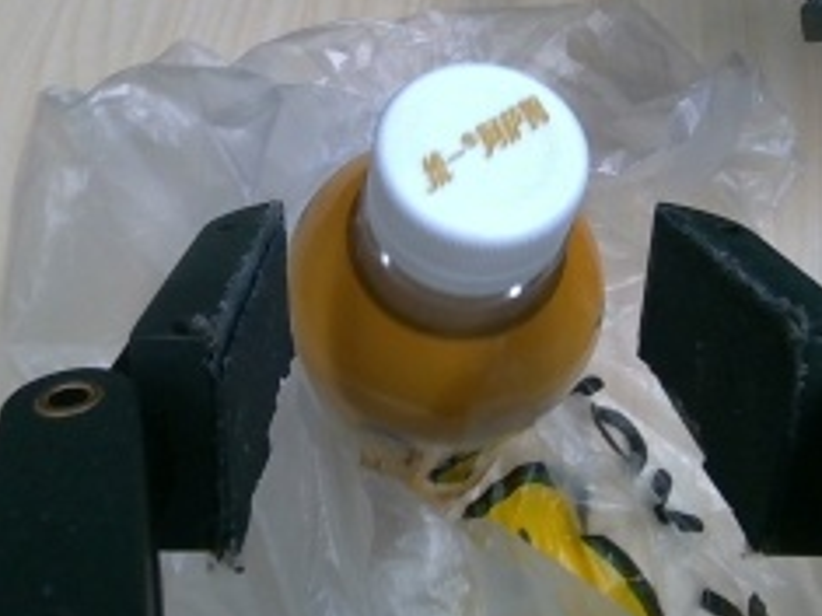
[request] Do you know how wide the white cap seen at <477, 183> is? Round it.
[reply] I'd put it at 3 cm.
